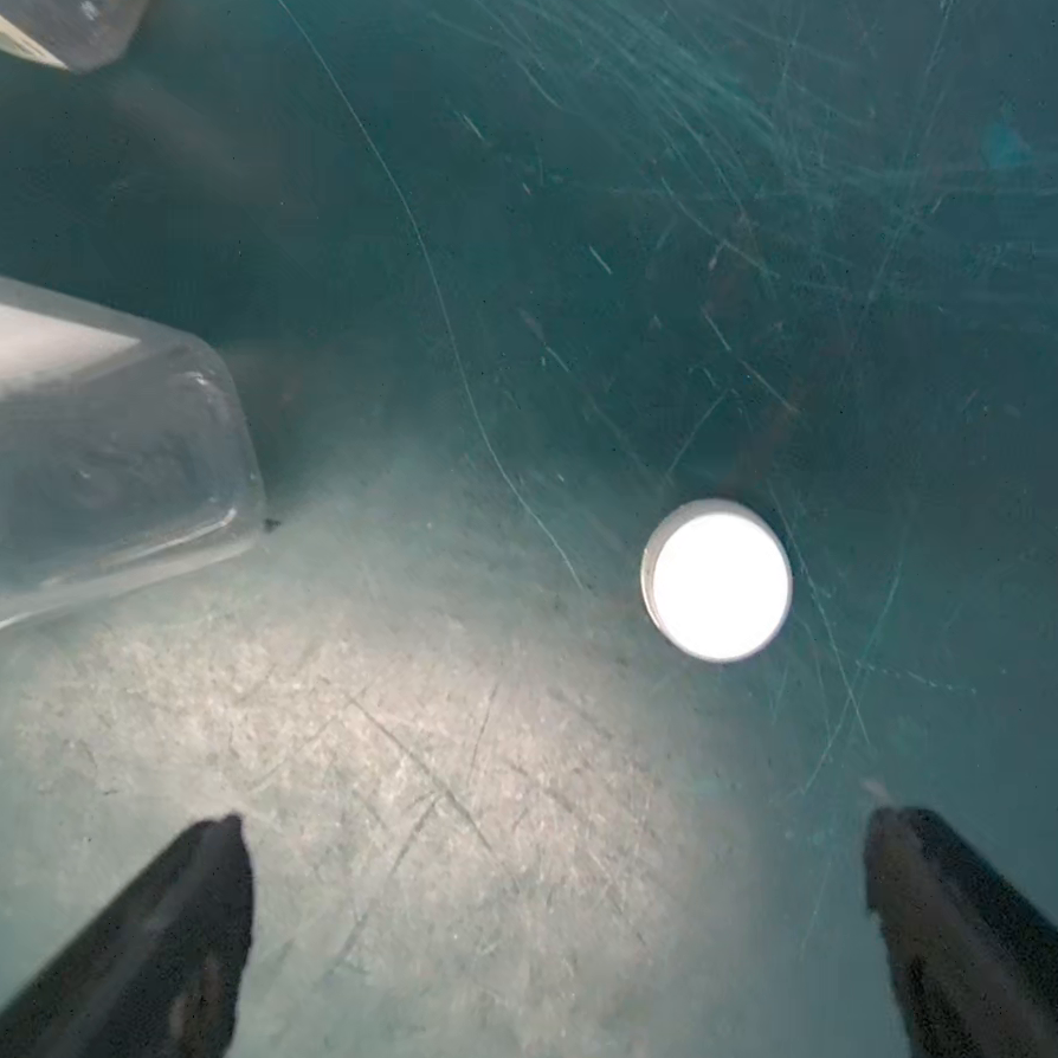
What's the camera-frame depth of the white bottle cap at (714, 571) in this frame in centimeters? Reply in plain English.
The camera sees the white bottle cap at (714, 571) at a depth of 22.0 centimeters.

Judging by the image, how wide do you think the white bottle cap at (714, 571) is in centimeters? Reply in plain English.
To grasp the white bottle cap at (714, 571), the gripper must open about 3.9 centimeters.

